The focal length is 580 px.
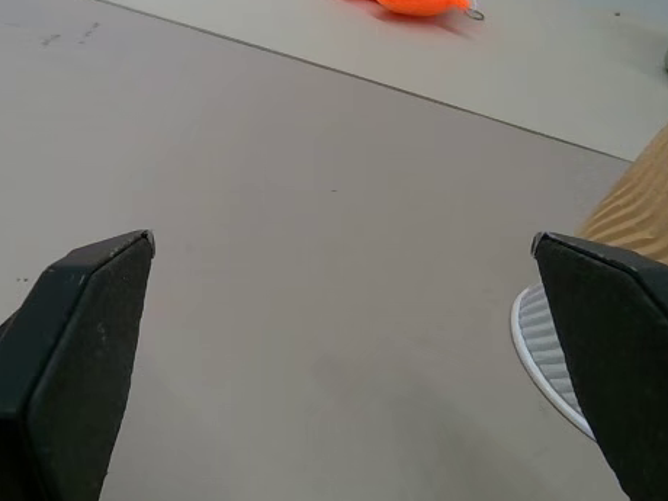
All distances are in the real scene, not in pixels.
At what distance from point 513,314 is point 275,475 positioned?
0.095 meters

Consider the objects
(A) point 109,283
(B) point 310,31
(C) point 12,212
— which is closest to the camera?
(A) point 109,283

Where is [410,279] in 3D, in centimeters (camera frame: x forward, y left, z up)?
(18.4, -2.4, -0.9)

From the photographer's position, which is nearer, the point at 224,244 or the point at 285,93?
the point at 224,244

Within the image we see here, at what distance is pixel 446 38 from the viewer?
399 millimetres

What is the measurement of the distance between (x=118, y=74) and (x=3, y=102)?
0.179 feet

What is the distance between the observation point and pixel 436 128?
0.278 m

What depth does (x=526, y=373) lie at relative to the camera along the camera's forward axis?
0.537 feet

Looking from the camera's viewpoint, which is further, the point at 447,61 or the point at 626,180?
the point at 447,61

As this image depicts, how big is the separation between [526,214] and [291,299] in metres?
0.115

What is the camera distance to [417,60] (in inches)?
13.76

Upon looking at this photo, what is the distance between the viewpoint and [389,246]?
19.5 centimetres

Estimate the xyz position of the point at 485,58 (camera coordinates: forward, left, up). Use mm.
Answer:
(382, -101, 129)

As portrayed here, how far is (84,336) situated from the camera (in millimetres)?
68

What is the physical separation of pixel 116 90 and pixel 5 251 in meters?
0.111

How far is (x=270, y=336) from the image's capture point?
150 millimetres

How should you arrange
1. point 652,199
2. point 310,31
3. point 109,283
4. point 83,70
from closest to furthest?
1. point 109,283
2. point 652,199
3. point 83,70
4. point 310,31

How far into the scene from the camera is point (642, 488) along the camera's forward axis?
0.253 ft

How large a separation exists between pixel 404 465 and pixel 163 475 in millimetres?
52

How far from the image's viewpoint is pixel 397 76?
31.9 cm

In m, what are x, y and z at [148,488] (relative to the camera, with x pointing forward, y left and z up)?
(0.110, 0.036, -0.046)

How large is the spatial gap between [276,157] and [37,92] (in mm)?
101

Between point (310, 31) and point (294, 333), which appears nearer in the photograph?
point (294, 333)
